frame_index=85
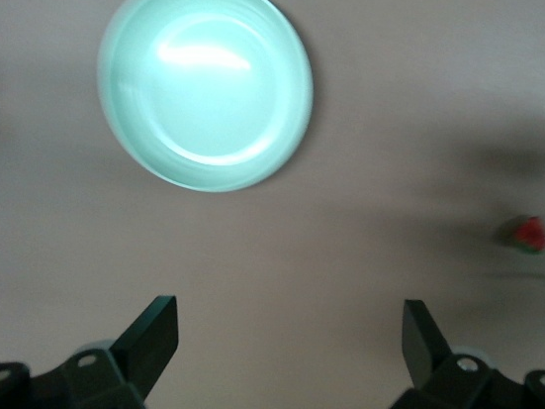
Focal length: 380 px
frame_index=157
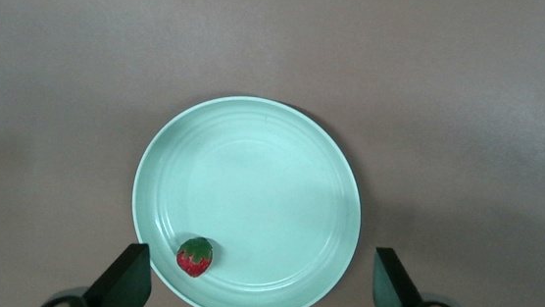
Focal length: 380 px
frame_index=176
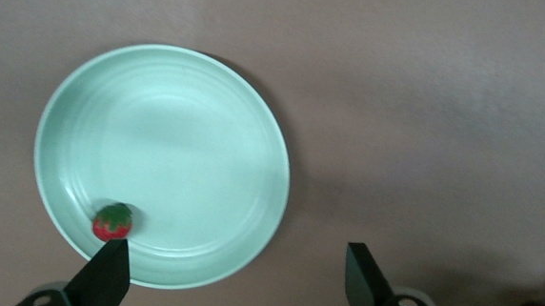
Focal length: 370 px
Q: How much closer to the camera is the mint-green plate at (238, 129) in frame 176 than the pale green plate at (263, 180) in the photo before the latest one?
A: 46 millimetres
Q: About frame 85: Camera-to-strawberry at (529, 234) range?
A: 389 millimetres
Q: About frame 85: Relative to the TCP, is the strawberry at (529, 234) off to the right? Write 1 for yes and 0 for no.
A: 1
